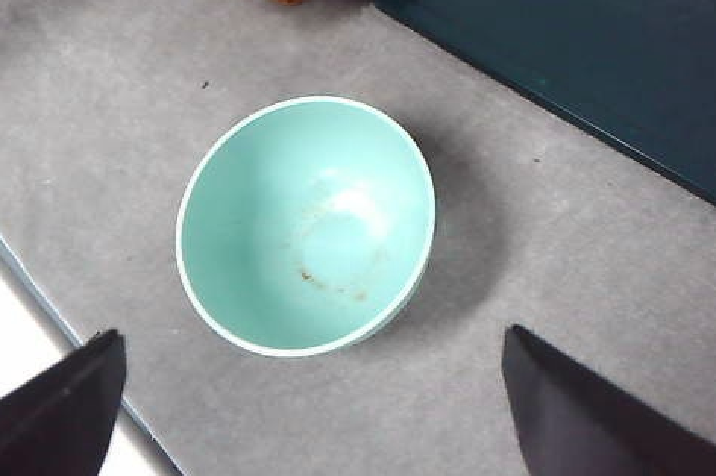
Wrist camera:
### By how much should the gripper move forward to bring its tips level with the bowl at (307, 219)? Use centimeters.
About 22.2cm

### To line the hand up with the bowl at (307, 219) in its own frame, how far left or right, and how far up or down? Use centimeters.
0.4cm to the left / 7.3cm down

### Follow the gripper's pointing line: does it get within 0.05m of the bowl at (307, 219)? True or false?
False

